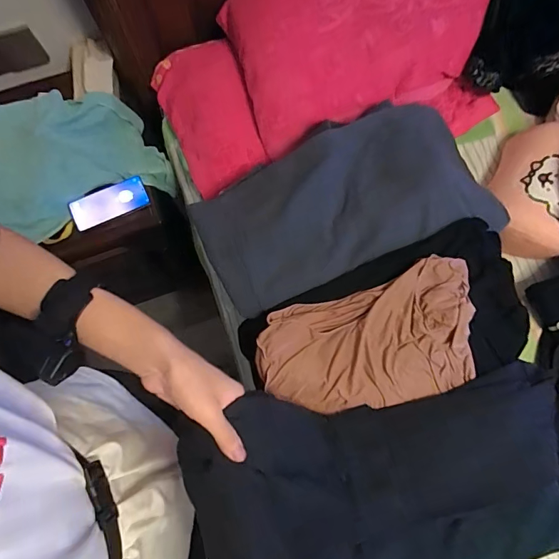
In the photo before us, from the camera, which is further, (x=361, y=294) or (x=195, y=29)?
(x=195, y=29)

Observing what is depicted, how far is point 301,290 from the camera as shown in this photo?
2.206 ft

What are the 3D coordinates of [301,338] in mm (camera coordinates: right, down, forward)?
(36, 94, 649)

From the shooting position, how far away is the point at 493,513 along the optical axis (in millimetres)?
562

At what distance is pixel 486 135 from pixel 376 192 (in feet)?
1.321

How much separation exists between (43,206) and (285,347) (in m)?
0.575

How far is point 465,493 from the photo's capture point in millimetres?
565

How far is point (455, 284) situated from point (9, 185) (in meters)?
0.843

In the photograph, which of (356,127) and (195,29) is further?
(195,29)

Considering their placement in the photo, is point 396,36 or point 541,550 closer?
point 541,550

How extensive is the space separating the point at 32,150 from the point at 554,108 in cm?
105.6

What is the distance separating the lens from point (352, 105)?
80.3cm

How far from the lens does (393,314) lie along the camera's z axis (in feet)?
2.059

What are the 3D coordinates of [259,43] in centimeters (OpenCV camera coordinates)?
(-3.9, -45.2, 77.6)

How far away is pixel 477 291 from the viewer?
64.5 cm

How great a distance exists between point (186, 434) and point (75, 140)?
598 millimetres

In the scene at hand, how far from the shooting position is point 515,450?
58.5cm

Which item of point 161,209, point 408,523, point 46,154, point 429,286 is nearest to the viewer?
point 408,523

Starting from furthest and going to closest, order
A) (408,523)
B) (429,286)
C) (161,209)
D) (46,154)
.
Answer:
(161,209) → (46,154) → (429,286) → (408,523)

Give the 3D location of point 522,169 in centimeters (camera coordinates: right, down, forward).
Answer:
(48.0, -21.8, 79.9)

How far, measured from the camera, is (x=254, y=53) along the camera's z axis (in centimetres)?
77.9

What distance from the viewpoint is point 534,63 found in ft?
2.764

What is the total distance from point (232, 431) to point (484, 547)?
0.434 meters
